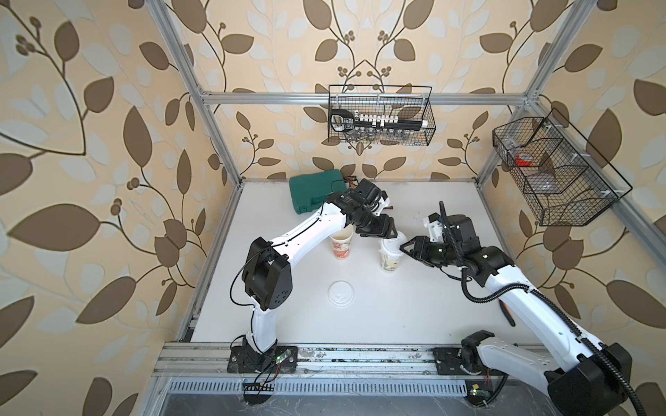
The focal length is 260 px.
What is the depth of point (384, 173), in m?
1.25
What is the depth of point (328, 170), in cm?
121.7
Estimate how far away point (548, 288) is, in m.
0.87
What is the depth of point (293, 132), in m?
1.07
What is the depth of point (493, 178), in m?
1.21
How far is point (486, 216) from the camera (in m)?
1.11
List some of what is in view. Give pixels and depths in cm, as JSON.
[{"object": "clear plastic lid", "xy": [341, 293], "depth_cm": 87.7}, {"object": "black handled scissors", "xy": [341, 120], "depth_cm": 86.2}, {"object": "red object in basket", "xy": [524, 159], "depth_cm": 82.7}]
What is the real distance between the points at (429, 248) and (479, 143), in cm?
67.8
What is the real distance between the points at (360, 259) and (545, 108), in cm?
83.5
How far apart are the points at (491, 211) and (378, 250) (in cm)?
67.7
